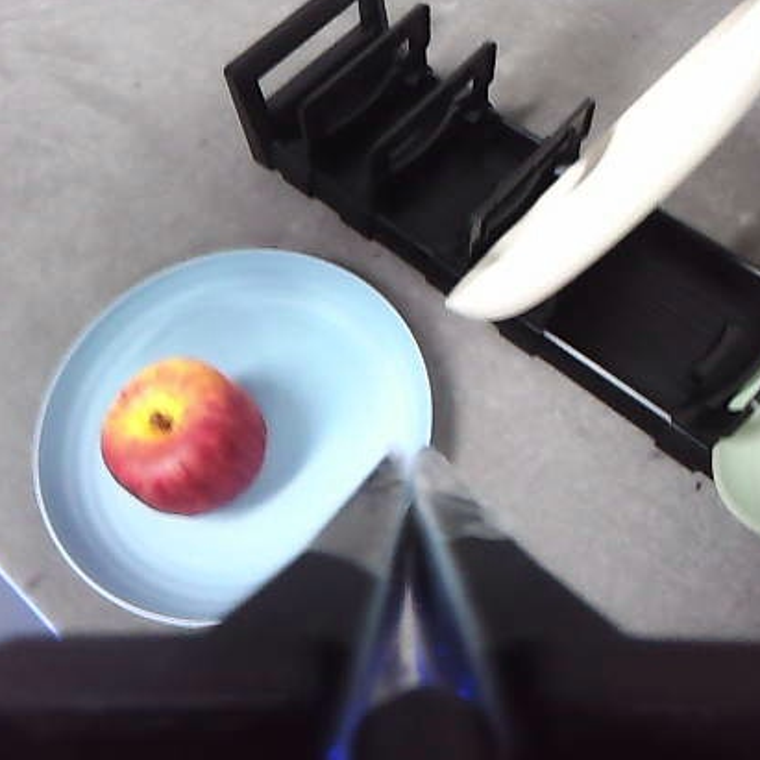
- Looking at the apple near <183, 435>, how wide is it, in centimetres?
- Roughly 7.2 cm.
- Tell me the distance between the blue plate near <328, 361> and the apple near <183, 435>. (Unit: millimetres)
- 104 mm
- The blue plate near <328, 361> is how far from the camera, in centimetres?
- The camera is 45.0 cm from the blue plate near <328, 361>.
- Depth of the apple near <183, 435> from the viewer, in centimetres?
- That's 36.6 cm.
